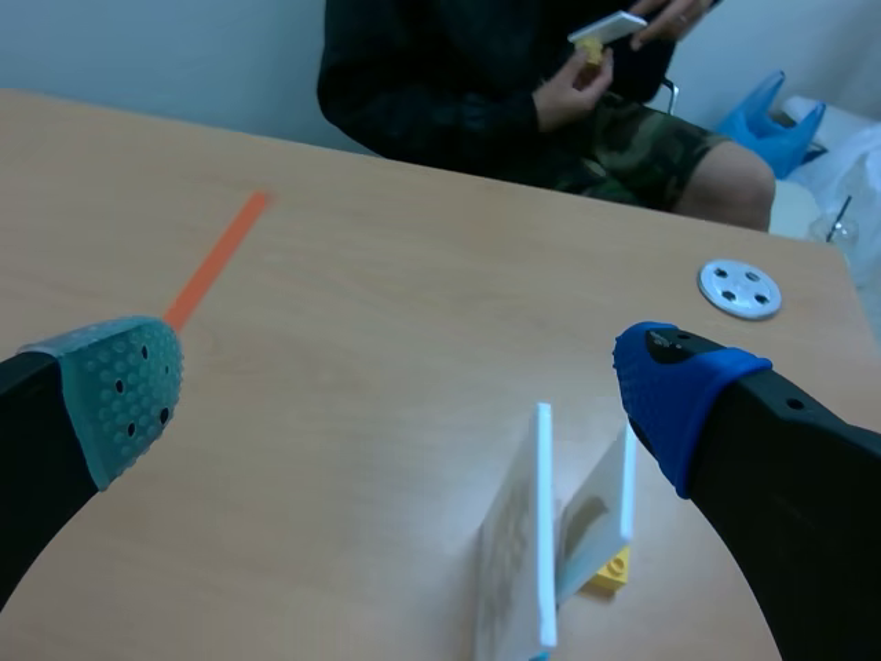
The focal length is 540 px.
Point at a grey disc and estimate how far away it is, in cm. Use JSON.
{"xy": [739, 288], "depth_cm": 51.4}
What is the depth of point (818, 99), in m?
1.187
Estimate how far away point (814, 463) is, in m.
0.067
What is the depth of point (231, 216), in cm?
52.2
